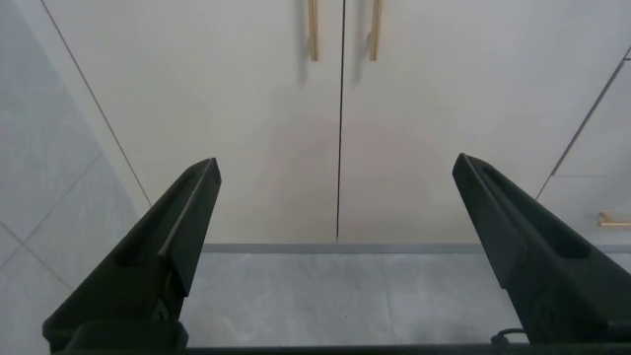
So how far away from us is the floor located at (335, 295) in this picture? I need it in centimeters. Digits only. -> 77.3
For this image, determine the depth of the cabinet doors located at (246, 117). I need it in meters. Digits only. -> 0.519
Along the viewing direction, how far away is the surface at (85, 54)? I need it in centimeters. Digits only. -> 45.2
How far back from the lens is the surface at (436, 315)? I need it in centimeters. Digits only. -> 73.3
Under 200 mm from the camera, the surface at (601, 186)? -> nope
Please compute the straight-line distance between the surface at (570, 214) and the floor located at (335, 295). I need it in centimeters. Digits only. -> 53.8
